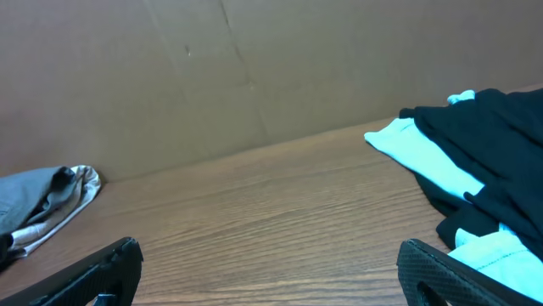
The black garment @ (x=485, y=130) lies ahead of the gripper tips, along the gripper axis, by 12.2 inches.
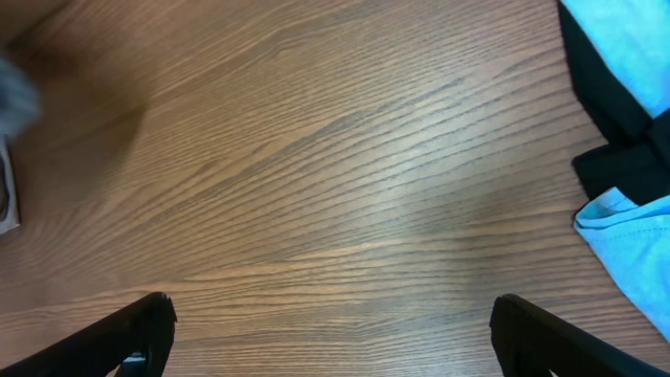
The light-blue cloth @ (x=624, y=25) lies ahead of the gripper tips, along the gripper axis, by 7.4 inches.
